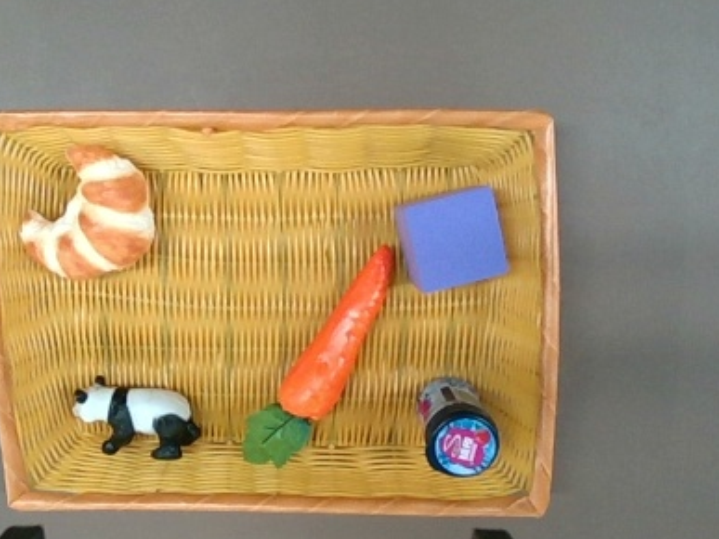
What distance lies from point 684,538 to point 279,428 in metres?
0.35

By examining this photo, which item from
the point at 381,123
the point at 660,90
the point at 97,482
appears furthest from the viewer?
the point at 660,90

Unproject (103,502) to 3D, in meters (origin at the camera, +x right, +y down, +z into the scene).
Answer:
(-0.187, 0.170, 0.505)

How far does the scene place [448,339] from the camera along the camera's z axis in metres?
0.56

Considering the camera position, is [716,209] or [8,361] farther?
[716,209]

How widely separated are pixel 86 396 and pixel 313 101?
0.923 ft

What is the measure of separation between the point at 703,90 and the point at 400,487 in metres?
0.37

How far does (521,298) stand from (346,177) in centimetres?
15.5

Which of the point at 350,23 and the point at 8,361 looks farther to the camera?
the point at 350,23

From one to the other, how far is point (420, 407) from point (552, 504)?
0.15 m

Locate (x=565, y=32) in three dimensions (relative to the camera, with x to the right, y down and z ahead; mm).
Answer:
(150, -174, 548)

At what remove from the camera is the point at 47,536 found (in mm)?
570

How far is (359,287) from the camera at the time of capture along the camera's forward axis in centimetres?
52.8

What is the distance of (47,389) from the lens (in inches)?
20.87

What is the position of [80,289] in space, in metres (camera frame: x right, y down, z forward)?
(-0.215, 0.015, 0.540)

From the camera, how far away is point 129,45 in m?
0.53

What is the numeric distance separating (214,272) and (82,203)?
110 millimetres

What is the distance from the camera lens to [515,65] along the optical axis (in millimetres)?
549

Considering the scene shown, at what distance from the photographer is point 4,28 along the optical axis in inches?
20.64

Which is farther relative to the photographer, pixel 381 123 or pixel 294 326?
pixel 294 326

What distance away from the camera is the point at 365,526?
0.58m

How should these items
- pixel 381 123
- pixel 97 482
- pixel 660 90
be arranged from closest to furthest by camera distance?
pixel 381 123 → pixel 97 482 → pixel 660 90

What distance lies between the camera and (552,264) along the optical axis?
0.49 m
